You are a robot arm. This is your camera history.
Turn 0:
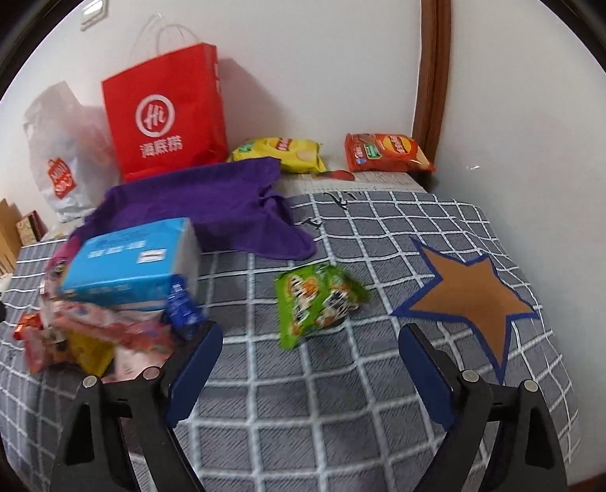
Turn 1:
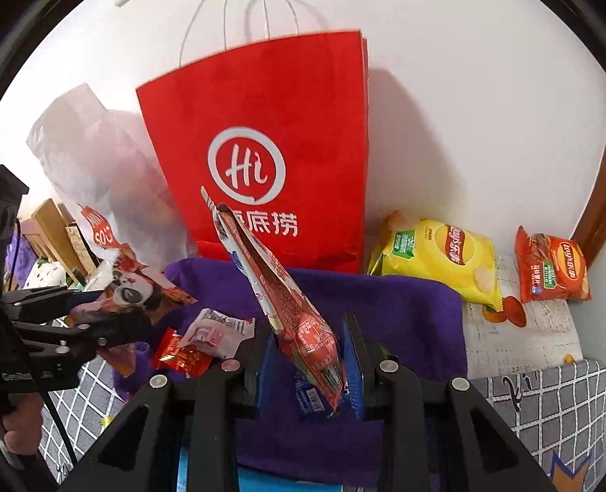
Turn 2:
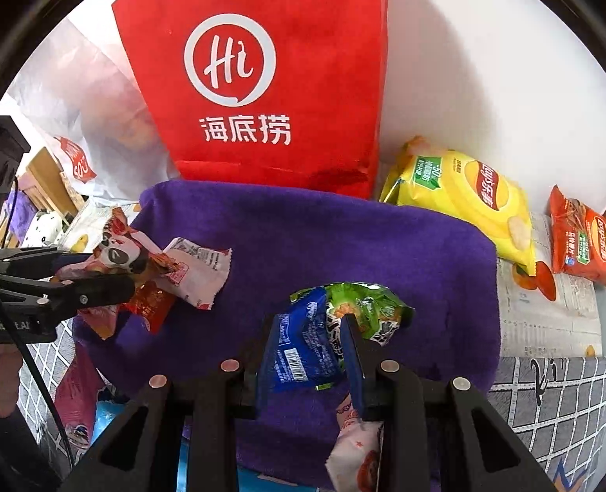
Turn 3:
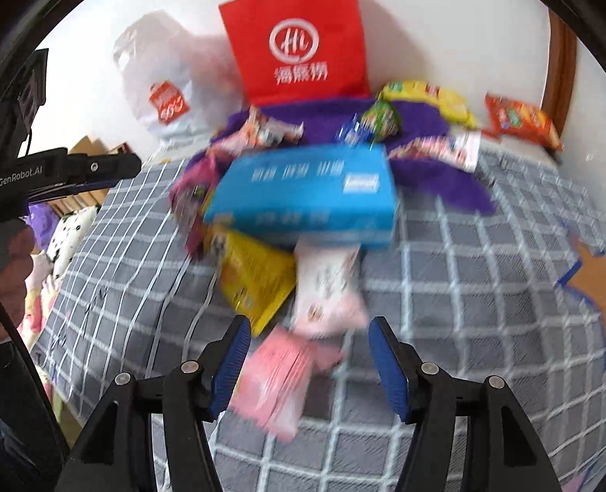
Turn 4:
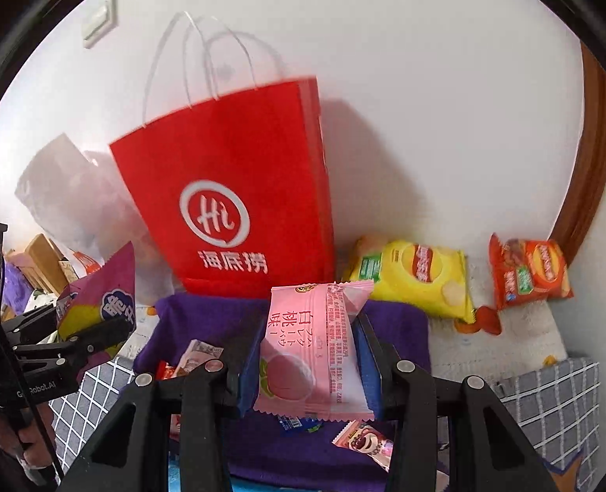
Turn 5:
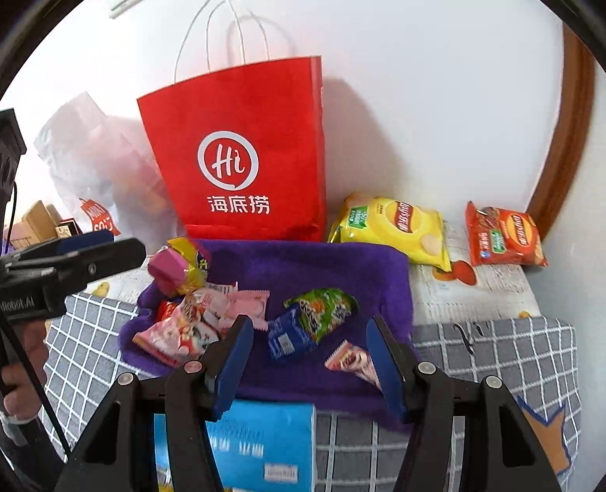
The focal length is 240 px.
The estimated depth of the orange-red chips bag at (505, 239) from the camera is 12 inches.
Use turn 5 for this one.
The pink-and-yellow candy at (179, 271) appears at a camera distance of 10 inches.
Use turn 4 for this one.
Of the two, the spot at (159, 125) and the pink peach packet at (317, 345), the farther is the spot at (159, 125).
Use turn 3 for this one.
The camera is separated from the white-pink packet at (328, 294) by 7 inches.
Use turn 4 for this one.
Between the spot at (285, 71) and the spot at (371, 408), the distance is 12 inches.
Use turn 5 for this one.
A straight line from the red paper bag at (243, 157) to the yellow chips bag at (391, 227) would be 9 inches long.
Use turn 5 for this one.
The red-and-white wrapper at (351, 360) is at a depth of 9 inches.
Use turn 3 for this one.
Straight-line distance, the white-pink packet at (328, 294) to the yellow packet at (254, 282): 2 inches.
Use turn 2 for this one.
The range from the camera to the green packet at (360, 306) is 5 inches.
